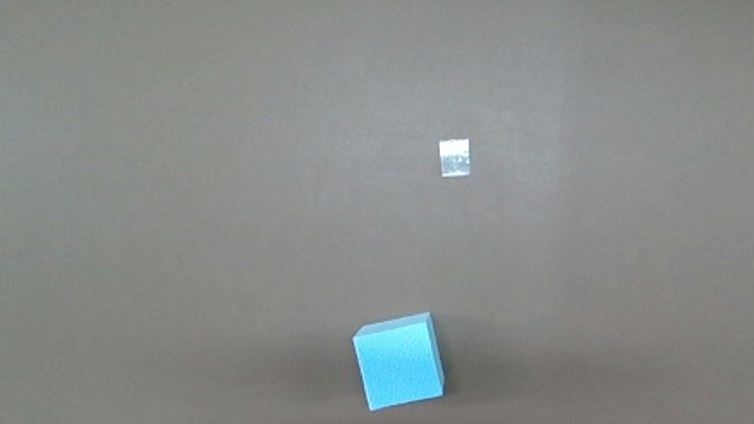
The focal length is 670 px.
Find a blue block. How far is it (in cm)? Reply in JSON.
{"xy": [395, 351], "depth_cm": 52.4}
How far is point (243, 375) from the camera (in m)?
0.584
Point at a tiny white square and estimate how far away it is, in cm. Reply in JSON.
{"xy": [452, 150], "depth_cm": 55.6}
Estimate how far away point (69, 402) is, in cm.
58.7
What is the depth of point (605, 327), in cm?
57.6
